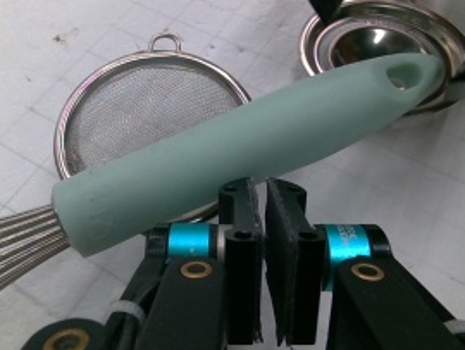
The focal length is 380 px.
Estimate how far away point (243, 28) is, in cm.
18.5
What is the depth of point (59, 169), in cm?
11.9
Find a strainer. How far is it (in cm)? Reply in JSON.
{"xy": [159, 90], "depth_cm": 14.1}
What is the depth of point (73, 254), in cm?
13.3
